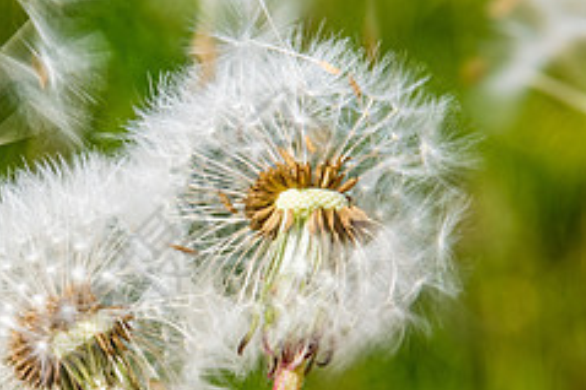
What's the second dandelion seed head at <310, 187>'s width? about 4.0 cm
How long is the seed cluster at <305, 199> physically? about 1.6 cm
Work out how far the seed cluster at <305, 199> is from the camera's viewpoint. about 22.8 cm
